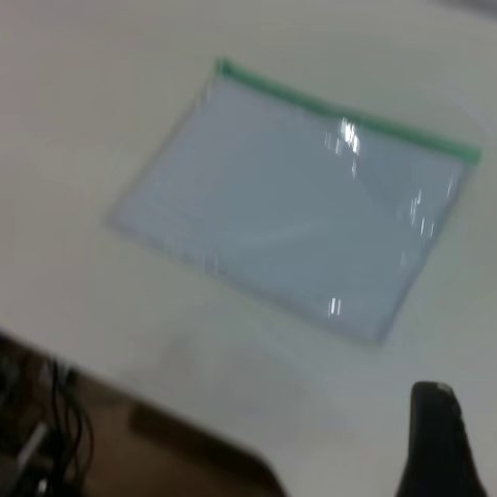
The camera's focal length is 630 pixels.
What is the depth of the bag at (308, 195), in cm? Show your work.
Real size ~ 31.0 cm
Endpoints: (173, 132), (429, 252)
Apparent size = sqrt((429 - 173)**2 + (252 - 132)**2) = 283 px
Distance = focal length * real size / apparent size = 630 * 31.0 / 283 = 69.0 cm
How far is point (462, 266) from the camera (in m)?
0.61
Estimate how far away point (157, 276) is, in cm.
62.5
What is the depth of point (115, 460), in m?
1.37
